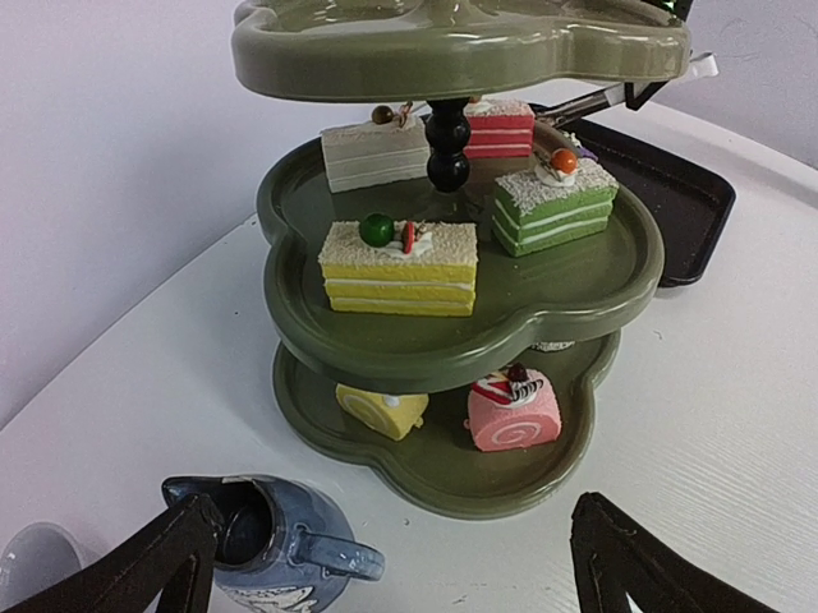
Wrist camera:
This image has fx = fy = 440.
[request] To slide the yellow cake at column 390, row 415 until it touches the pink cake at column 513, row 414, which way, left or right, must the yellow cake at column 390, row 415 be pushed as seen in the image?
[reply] right
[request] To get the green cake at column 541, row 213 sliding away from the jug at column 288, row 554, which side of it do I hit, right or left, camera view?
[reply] left
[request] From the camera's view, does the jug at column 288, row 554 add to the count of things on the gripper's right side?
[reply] no
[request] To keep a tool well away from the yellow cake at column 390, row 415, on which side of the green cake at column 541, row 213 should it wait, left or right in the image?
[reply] right
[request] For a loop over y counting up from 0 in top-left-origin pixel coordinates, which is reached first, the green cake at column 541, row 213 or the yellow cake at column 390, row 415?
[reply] the green cake
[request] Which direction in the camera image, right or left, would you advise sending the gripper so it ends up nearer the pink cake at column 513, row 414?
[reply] right
